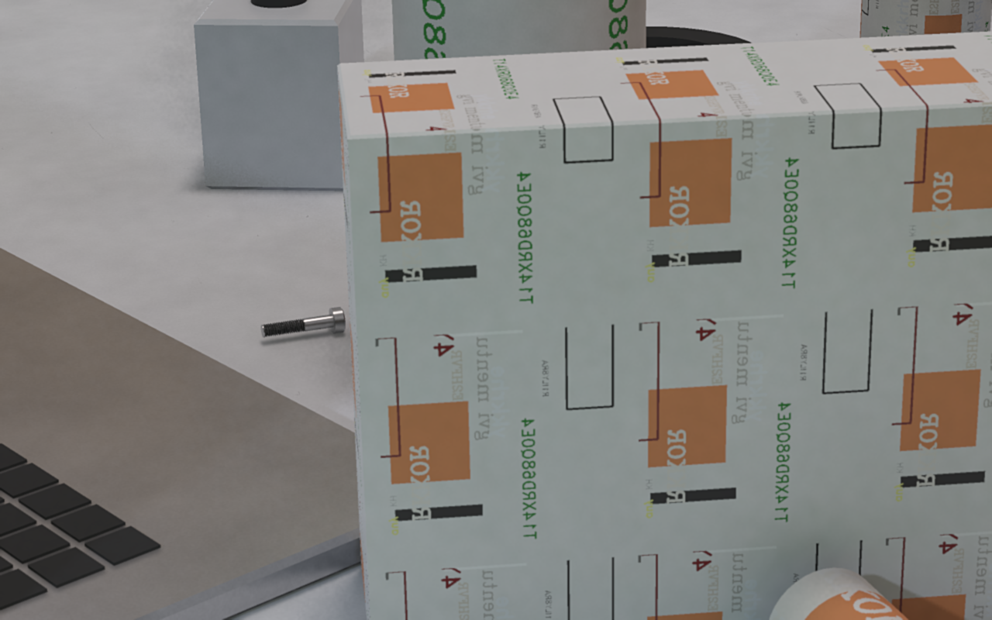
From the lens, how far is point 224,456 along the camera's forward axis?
2.416ft

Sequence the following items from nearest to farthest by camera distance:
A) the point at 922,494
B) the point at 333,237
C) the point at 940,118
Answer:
1. the point at 940,118
2. the point at 922,494
3. the point at 333,237

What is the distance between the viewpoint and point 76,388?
786 mm

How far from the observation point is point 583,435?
612 millimetres

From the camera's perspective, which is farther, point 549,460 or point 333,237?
point 333,237

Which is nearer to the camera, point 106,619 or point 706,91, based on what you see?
point 706,91

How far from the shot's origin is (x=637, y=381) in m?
0.608

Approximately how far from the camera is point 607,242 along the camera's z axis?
592 mm

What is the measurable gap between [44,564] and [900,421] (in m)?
0.247

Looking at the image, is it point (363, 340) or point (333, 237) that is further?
point (333, 237)

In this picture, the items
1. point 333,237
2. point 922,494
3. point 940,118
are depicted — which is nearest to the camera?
point 940,118

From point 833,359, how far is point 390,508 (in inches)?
4.83

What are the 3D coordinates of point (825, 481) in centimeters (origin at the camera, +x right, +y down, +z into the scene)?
(8.8, 4.6, 62.5)

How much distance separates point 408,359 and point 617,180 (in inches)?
2.79

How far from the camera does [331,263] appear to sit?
0.918 metres

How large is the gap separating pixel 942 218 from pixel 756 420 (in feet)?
0.235

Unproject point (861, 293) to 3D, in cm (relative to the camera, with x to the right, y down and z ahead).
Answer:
(9.5, -0.4, 60.5)

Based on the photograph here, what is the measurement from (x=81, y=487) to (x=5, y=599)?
2.77 inches

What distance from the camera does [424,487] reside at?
613 millimetres

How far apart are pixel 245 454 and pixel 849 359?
0.706 ft

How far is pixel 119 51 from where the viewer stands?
1.196 m

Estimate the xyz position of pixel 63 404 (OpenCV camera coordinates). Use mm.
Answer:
(-143, 31, 774)

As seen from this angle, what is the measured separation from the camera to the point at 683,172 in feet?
1.924
